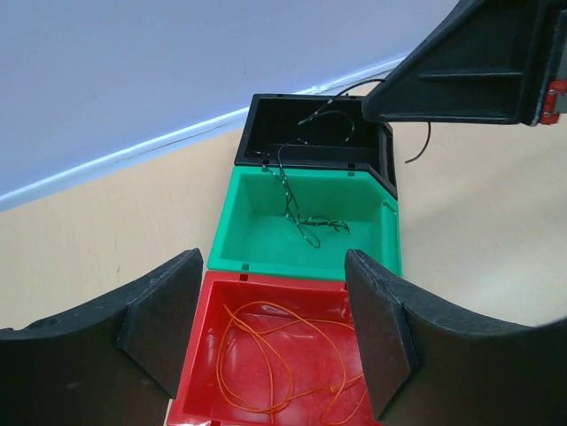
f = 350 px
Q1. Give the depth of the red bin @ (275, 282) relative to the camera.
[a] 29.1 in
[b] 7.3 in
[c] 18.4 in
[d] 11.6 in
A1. d

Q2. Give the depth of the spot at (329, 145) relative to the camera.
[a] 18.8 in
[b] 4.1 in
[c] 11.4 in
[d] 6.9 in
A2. a

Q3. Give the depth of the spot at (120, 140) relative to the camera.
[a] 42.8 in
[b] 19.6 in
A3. b

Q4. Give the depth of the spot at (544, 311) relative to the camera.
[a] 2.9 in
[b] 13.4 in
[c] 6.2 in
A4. b

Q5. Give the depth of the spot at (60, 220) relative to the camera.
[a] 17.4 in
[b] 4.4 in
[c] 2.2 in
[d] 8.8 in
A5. a

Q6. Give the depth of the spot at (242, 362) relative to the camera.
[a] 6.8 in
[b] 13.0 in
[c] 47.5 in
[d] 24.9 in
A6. b

